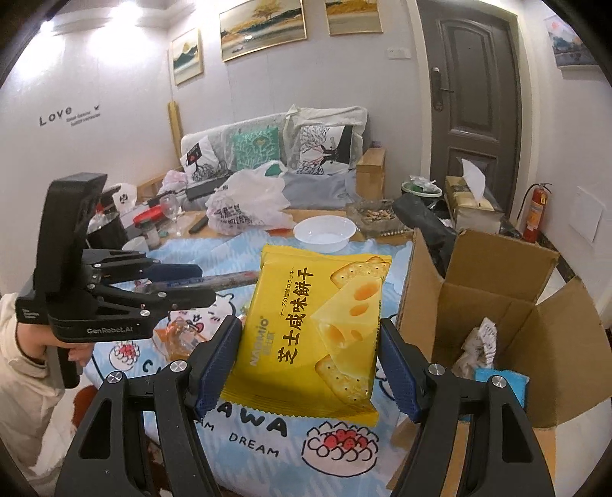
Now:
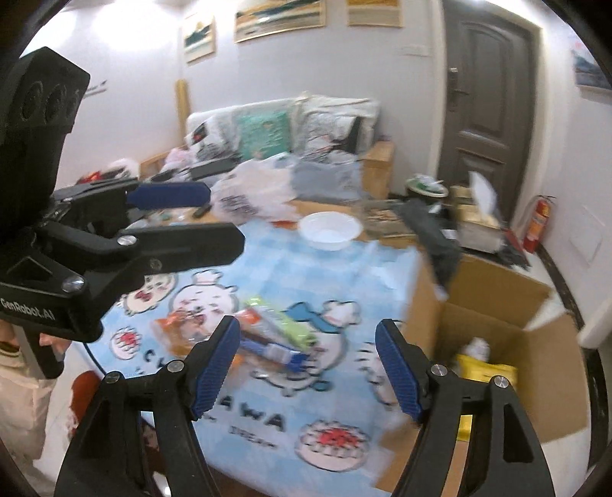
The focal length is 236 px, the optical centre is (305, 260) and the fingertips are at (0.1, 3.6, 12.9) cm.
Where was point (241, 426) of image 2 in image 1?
[241, 432]
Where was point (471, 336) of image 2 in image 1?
[478, 317]
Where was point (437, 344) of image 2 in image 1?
[440, 332]
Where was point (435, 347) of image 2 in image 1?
[437, 336]
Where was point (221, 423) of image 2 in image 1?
[220, 430]
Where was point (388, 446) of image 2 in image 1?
[401, 445]
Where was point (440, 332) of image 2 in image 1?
[443, 318]
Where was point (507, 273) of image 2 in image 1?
[508, 243]
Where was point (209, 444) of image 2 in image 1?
[208, 452]
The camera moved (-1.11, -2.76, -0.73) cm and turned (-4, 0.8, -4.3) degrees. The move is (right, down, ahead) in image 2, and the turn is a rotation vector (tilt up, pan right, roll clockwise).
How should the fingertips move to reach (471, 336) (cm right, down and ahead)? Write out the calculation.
Match in image 1: (478, 317)
Lens distortion: too large to triangulate
Depth ≈ 23.3 cm
Right of the camera ≈ 21.1 cm
Down from the camera ≈ 9.6 cm
Offset = (right, down, depth) − fingertips = (21.1, 9.6, 23.3) − (0.1, 3.6, 12.9) = (21.0, 6.0, 10.4) cm
Between the fingers? no
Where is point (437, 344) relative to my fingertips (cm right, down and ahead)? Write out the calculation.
Match in image 1: (440, 332)
Lens distortion: too large to triangulate
Depth ≈ 26.8 cm
Right of the camera ≈ 17.8 cm
Down from the camera ≈ 11.3 cm
Offset = (right, down, depth) − fingertips = (17.8, 11.3, 26.8) − (0.1, 3.6, 12.9) = (17.7, 7.7, 13.9) cm
Between the fingers? no
